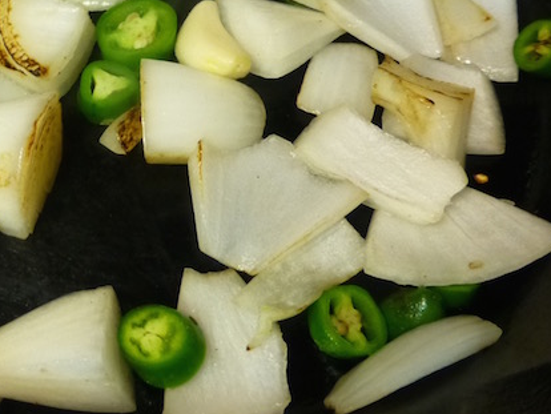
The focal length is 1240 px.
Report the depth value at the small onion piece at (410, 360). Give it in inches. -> 11.4 in
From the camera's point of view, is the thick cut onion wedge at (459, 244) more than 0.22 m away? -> Yes
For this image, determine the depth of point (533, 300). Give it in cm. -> 30.5 cm
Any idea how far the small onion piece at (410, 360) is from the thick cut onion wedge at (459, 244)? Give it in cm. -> 3.3 cm
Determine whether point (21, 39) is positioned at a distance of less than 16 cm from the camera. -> No
